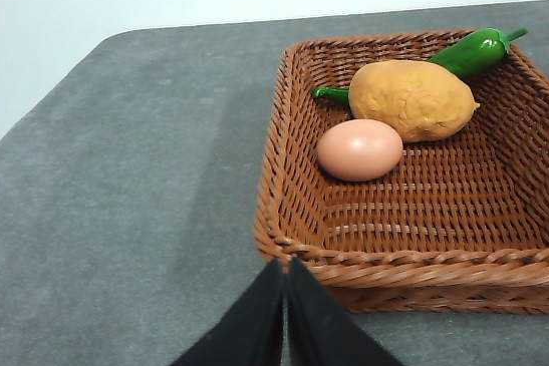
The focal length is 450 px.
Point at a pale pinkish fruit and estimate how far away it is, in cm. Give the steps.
Position in the image: (358, 149)
Endpoints: (317, 150), (402, 150)
Apparent size = 402 - 317 = 85 px
Physical size ≈ 6.0 cm
Depth = focal length · physical size / apparent size = 450 · 6.0 / 85 = 31.8 cm
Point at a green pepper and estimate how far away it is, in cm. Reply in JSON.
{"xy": [476, 49], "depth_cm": 36.7}
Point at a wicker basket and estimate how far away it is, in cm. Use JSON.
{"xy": [399, 273], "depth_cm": 19.1}
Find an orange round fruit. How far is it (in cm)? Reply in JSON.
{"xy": [415, 100], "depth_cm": 32.5}
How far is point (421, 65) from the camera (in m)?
0.34
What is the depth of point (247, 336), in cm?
8.3
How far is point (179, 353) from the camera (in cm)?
23.6
